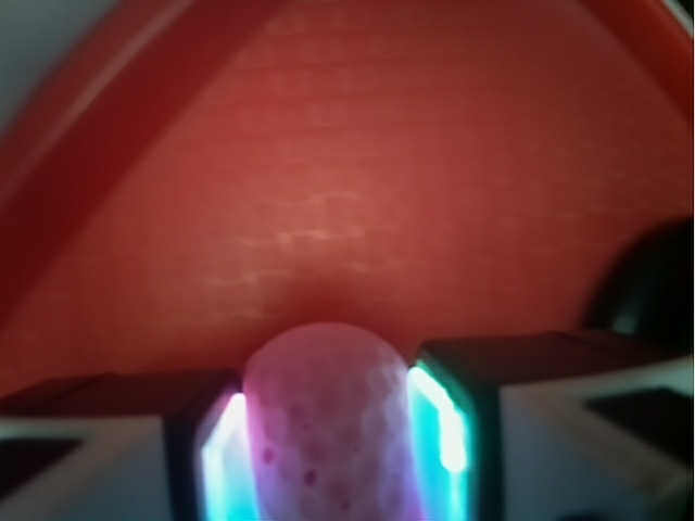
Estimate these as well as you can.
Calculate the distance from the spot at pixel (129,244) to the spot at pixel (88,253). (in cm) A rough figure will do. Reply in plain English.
From the spot at pixel (129,244) to the spot at pixel (88,253) it is 1cm.
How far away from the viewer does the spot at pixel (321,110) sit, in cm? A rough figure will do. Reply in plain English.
The spot at pixel (321,110) lies at roughly 8cm from the camera.
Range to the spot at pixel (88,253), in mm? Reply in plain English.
The spot at pixel (88,253) has a depth from the camera of 78mm.
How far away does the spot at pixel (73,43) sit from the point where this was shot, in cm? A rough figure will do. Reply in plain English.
The spot at pixel (73,43) lies at roughly 8cm from the camera.
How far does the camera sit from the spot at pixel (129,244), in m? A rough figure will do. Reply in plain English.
In camera coordinates, the spot at pixel (129,244) has a depth of 0.08m.
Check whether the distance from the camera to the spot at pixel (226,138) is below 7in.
Yes
